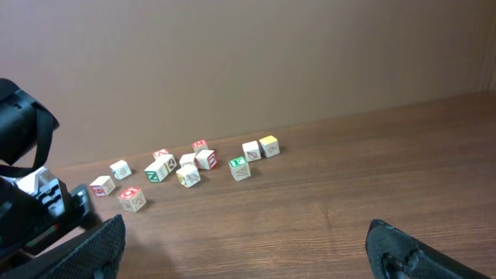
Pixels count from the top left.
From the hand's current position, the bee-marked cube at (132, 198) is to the left.
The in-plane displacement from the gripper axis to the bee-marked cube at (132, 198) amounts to 19.8 cm to the left and 20.1 cm down.
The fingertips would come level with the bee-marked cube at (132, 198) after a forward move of 27.7 cm.
